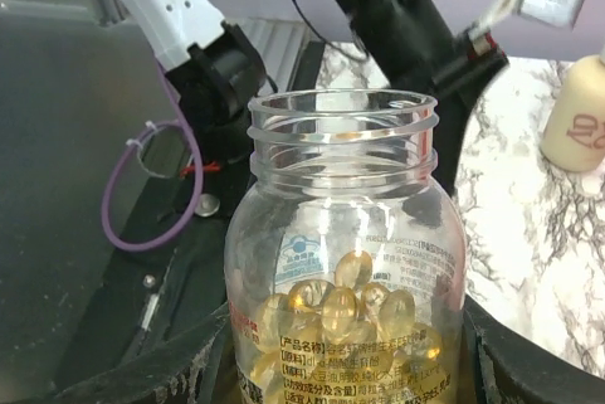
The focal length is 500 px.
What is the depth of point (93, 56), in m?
0.69
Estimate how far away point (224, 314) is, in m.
0.12
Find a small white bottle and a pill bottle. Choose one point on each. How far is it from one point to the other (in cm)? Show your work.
Small white bottle: at (601, 87), depth ≈ 50.5 cm
Pill bottle: at (347, 242), depth ≈ 8.6 cm
Gap across the image ≈ 28.2 cm
Depth gap = 50.5 − 8.6 = 41.9 cm
Distance = √(gap across the image² + depth gap²) = √(28.2² + 41.9²) = 50.5 cm
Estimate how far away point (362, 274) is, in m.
0.09
